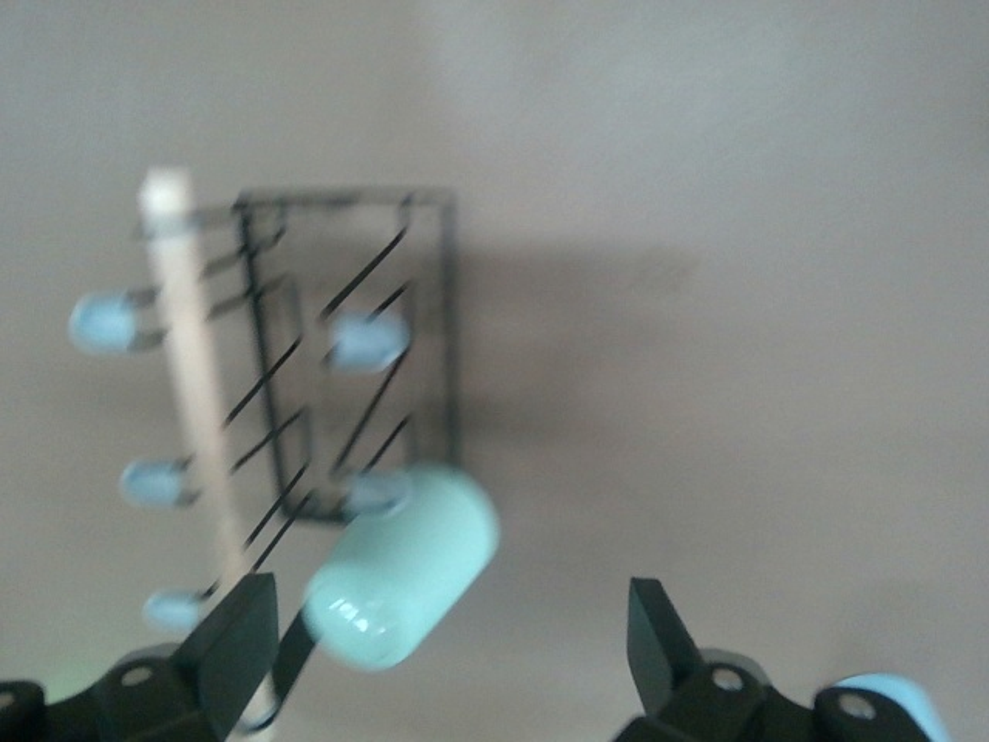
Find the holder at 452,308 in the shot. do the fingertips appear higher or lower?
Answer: In the shot, the fingertips appear lower than the holder at 452,308.
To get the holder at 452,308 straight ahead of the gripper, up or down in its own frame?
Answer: To aim directly at the holder at 452,308, the end effector must shift, in its own frame, up.
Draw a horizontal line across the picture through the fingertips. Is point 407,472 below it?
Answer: No.
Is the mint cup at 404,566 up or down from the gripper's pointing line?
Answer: In the gripper's own frame, pointing straight at the mint cup at 404,566 requires the gripper to move down.
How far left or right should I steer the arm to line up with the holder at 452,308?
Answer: 1.6 cm left to line up with the holder at 452,308.
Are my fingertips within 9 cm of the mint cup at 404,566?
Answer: no
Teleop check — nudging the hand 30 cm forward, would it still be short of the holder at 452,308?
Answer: no
